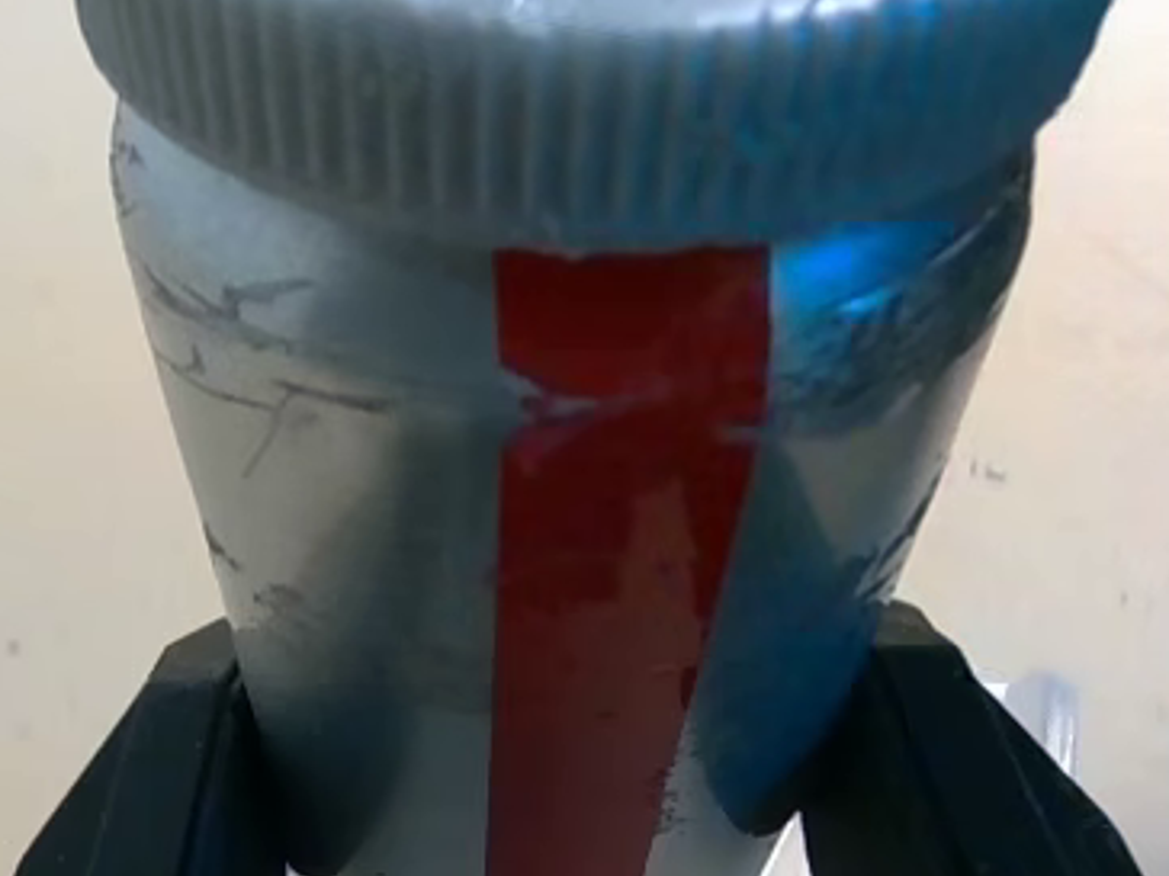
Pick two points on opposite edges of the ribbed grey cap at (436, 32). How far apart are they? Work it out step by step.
True size ≈ 4.9 cm
Edges: (81, 32), (1096, 32)
Size in the image = 1096 − 81 = 1015 px
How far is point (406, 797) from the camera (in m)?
0.096
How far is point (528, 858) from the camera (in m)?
0.099
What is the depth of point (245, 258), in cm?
6.6
